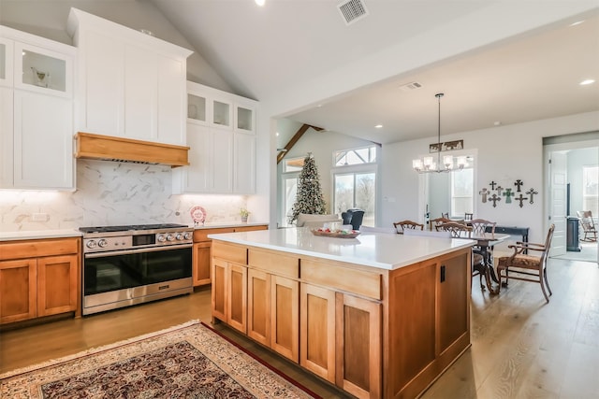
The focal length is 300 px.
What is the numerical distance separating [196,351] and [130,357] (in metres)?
0.48

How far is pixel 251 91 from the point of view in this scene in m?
5.06

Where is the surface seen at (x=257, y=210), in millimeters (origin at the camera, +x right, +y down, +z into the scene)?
(-708, 191, 5152)

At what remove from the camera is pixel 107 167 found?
3.89m

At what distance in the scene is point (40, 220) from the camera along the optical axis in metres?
3.43

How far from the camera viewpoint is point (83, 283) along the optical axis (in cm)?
315

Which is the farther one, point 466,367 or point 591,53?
point 591,53

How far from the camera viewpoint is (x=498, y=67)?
388 centimetres

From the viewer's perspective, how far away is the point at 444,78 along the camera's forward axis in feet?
13.8

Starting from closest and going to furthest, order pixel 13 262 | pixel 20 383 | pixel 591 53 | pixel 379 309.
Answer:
pixel 379 309
pixel 20 383
pixel 13 262
pixel 591 53

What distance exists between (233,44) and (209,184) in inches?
81.2

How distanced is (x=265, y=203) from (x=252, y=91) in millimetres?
1883

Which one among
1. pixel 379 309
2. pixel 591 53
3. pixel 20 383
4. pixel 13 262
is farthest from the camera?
pixel 591 53

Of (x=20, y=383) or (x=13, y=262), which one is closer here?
(x=20, y=383)

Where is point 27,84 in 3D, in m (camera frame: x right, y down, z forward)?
(-2.78, -1.18, 3.10)

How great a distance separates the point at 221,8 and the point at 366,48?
1.99m

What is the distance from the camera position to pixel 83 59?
3.32 meters

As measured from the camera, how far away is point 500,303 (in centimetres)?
358

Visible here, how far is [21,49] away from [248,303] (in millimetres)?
3413

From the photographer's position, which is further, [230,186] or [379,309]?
[230,186]

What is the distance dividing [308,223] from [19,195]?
350 centimetres

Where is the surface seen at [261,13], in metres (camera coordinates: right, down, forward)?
(-0.46, -2.26, 3.67)

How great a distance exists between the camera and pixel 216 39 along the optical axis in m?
4.44
